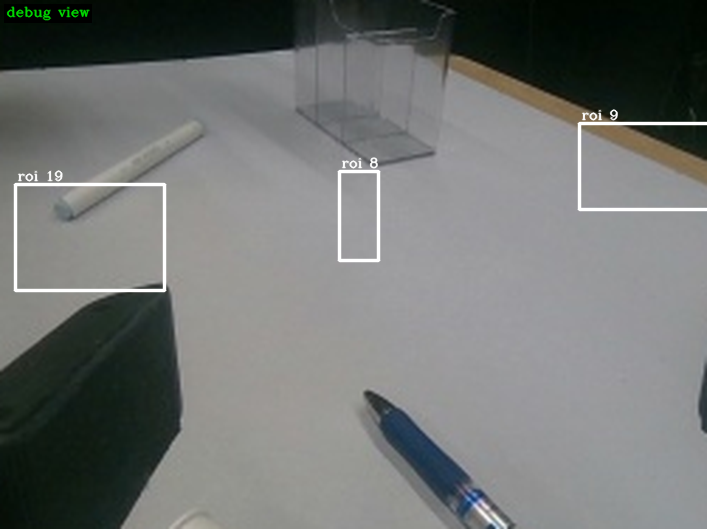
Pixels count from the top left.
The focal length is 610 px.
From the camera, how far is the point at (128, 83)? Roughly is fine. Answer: 55 cm
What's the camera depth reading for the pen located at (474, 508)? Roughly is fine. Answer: 19 cm
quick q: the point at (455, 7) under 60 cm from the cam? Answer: Nope
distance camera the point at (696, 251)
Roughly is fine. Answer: 36 cm
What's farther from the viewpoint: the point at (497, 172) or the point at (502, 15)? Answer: The point at (502, 15)
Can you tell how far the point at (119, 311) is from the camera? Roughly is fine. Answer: 8 cm
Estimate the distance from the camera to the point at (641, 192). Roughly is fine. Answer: 42 cm
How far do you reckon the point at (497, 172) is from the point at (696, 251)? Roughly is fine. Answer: 14 cm
